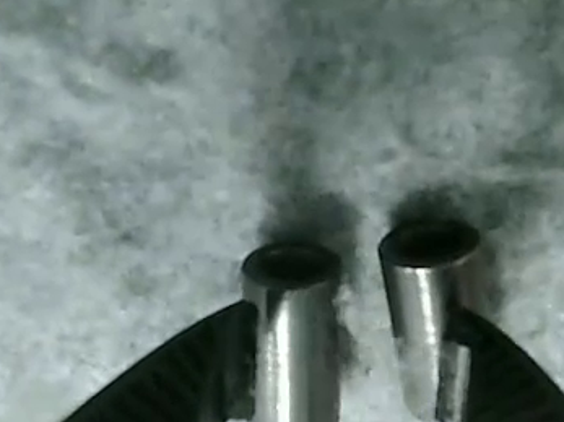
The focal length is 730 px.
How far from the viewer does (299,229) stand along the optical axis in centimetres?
12.0

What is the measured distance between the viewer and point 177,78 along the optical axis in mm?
110

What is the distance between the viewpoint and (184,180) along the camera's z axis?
0.118 meters

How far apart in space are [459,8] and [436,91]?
12mm

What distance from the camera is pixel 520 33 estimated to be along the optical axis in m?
0.103

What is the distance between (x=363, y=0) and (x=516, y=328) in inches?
2.44

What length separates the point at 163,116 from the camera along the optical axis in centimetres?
11.3

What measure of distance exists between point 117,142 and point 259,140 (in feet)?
0.073

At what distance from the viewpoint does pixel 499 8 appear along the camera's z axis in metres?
0.102

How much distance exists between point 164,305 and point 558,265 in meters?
0.067

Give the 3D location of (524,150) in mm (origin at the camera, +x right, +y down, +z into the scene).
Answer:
(37, -9, 111)

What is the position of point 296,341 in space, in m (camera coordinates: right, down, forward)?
(0.002, 0.019, 0.107)

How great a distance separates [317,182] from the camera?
11.6 centimetres

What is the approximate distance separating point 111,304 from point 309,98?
0.051m

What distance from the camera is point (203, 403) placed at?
0.334 ft

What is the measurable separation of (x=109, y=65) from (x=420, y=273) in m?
0.055

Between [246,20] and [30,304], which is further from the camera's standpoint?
[30,304]

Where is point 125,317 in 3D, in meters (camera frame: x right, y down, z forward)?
(-0.027, 0.019, 0.131)

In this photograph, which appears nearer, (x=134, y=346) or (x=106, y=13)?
(x=106, y=13)

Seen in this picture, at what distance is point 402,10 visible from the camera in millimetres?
103

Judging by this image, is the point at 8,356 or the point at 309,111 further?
the point at 8,356
